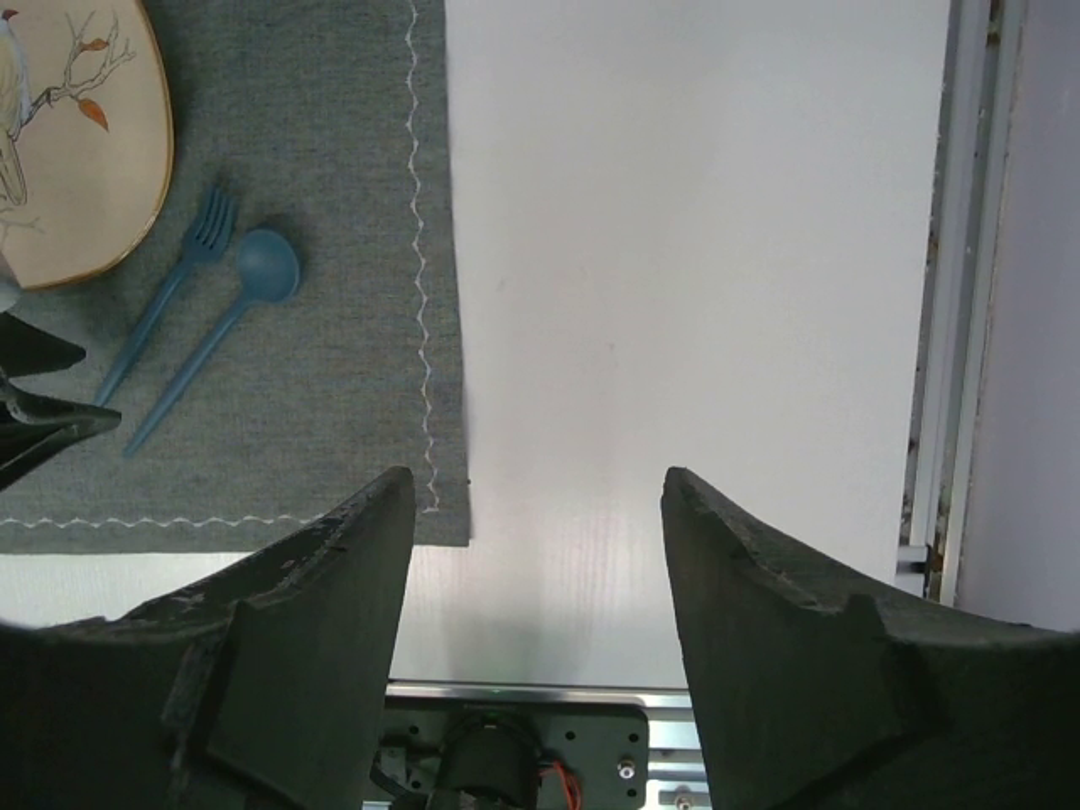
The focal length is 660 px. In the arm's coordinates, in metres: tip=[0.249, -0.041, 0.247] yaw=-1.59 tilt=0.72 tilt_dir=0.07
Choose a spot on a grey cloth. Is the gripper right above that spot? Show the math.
Grey cloth: at (331, 387)
Going straight down, the gripper lands at: (568, 361)
Error right in the picture ≈ -0.143 m
Error up in the picture ≈ -0.017 m
Picture right, in the arm's axes = (cos(yaw), sin(yaw)) = (cos(-1.59), sin(-1.59)) = (-0.019, -1.000)
Picture up, in the arm's axes = (-sin(yaw), cos(yaw)) = (1.000, -0.019)
Move = error right × picture right + error up × picture up = -0.143 × (-0.019, -1.000) + (-0.017) × (1.000, -0.019) = (-0.014, 0.143) m
New position = tip + move = (0.249, -0.041) + (-0.014, 0.143) = (0.235, 0.102) m
Distance to move = √((-0.014)² + 0.143²) = 0.144 m
Lined up (within 0.02 m)? 0.144 ≥ 0.02, so no
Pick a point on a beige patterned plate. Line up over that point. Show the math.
Beige patterned plate: at (85, 91)
Going straight down, the gripper lands at: (568, 361)
Error right in the picture ≈ -0.272 m
Error up in the picture ≈ 0.150 m
Picture right, in the arm's axes = (cos(yaw), sin(yaw)) = (cos(-1.59), sin(-1.59)) = (-0.019, -1.000)
Picture up, in the arm's axes = (-sin(yaw), cos(yaw)) = (1.000, -0.019)
Move = error right × picture right + error up × picture up = -0.272 × (-0.019, -1.000) + 0.150 × (1.000, -0.019) = (0.155, 0.269) m
New position = tip + move = (0.249, -0.041) + (0.155, 0.269) = (0.404, 0.228) m
Distance to move = √(0.155² + 0.269²) = 0.310 m
Lined up before the move (within 0.02 m)? 0.310 ≥ 0.02, so no
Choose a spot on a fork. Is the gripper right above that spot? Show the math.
Fork: at (208, 235)
Going straight down, the gripper lands at: (568, 361)
Error right in the picture ≈ -0.212 m
Error up in the picture ≈ 0.072 m
Picture right, in the arm's axes = (cos(yaw), sin(yaw)) = (cos(-1.59), sin(-1.59)) = (-0.019, -1.000)
Picture up, in the arm's axes = (-sin(yaw), cos(yaw)) = (1.000, -0.019)
Move = error right × picture right + error up × picture up = -0.212 × (-0.019, -1.000) + 0.072 × (1.000, -0.019) = (0.076, 0.211) m
New position = tip + move = (0.249, -0.041) + (0.076, 0.211) = (0.325, 0.170) m
Distance to move = √(0.076² + 0.211²) = 0.224 m
Lined up (within 0.02 m)? 0.224 ≥ 0.02, so no
